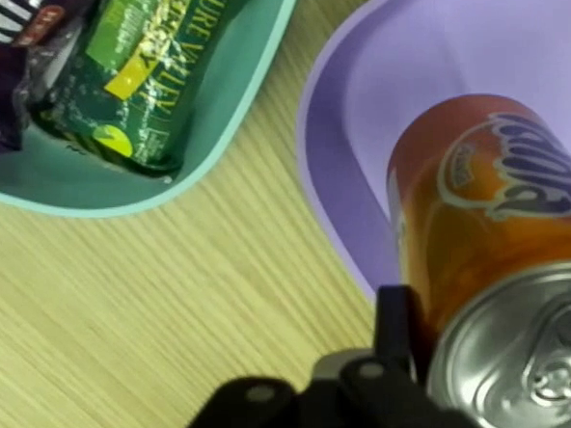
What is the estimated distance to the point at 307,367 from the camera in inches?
13.59

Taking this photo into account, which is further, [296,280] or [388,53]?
[296,280]

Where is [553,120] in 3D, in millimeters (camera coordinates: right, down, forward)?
(107, -38, 271)

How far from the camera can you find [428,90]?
0.270 meters

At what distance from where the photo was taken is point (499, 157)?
167 mm

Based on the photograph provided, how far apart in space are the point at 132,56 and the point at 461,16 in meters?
0.116

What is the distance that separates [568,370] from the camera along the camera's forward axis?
0.137 metres

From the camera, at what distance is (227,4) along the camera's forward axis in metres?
0.238

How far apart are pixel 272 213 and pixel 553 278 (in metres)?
0.186

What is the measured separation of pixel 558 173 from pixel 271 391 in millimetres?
88

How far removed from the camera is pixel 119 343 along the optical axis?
0.346 m

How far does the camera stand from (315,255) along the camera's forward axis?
31.4 cm

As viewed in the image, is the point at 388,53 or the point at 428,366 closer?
the point at 428,366

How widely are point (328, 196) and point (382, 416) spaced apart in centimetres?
17.3

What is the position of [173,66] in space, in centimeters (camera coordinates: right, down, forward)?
(-3.6, -4.9, 24.6)

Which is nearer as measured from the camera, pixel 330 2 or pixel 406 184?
pixel 406 184

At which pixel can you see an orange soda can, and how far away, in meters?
(495, 189), 0.156 meters

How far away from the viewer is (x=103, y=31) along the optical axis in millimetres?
247
